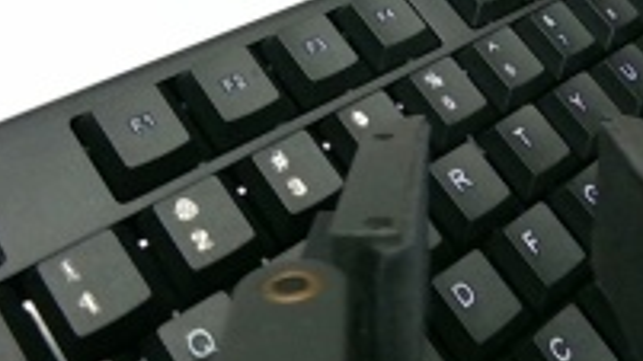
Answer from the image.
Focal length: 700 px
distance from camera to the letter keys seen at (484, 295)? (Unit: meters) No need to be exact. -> Around 0.13 meters
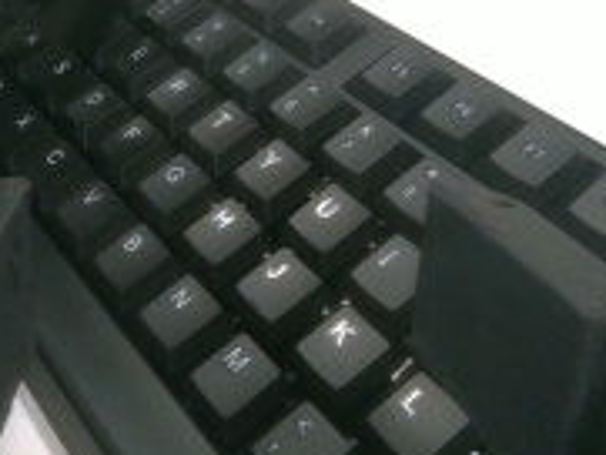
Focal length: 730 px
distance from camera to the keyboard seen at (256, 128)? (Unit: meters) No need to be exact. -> Around 0.18 meters
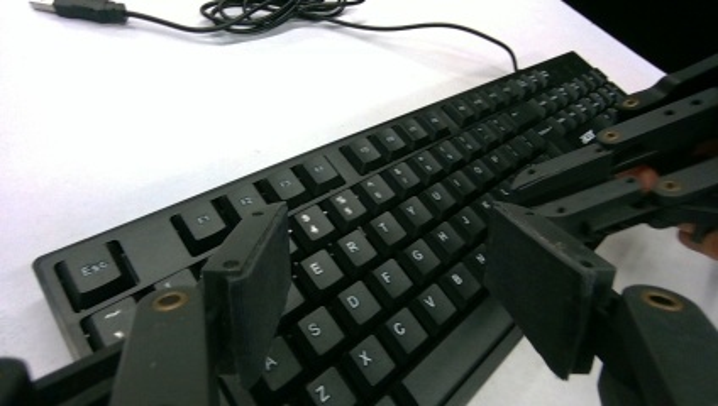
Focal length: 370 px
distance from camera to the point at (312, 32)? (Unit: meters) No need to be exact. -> Around 0.28 meters
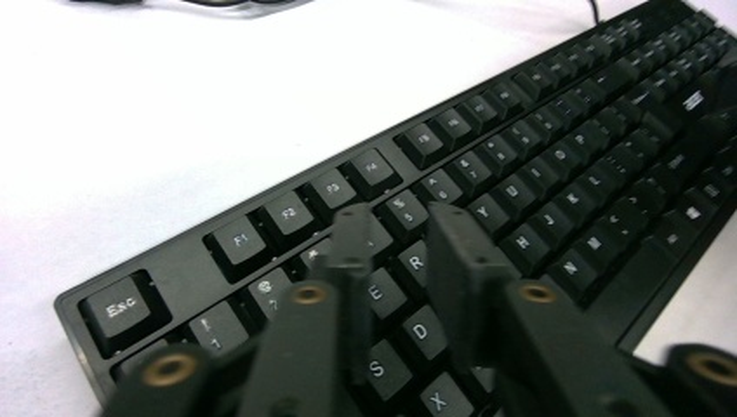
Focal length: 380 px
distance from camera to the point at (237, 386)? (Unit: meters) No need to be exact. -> Around 0.06 meters
